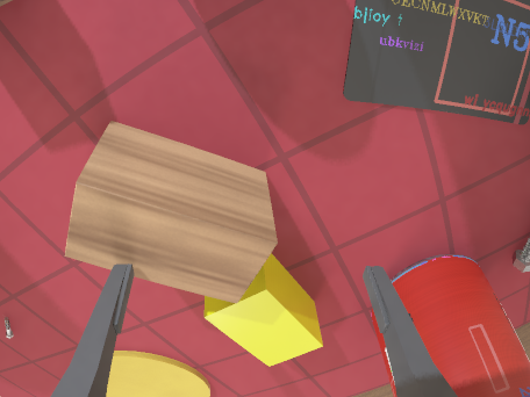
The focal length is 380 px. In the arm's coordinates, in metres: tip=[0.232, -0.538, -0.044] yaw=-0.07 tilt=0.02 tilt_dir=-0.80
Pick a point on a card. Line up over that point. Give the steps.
Card: at (445, 37)
Spot straight below the gripper: (250, 267)
Gap right in the picture: about 0.065 m
Gap up in the picture: about 0.067 m
Picture right, in the arm's axes = (cos(yaw), sin(yaw)) = (cos(-0.07), sin(-0.07)) = (0.998, -0.070)
Picture up, in the arm's axes = (-sin(yaw), cos(yaw)) = (0.070, 0.998)
Move = gap right * picture right + gap up * picture up = 0.065 * (0.998, -0.070) + 0.067 * (0.070, 0.998) = (0.070, 0.062) m
Target = tip + move = (0.232, -0.538) + (0.070, 0.062) = (0.302, -0.476) m
Distance to move = sqrt(0.070^2 + 0.062^2) = 0.094 m
Already lined up (within 0.02 m)? 0.094 >= 0.02, so no
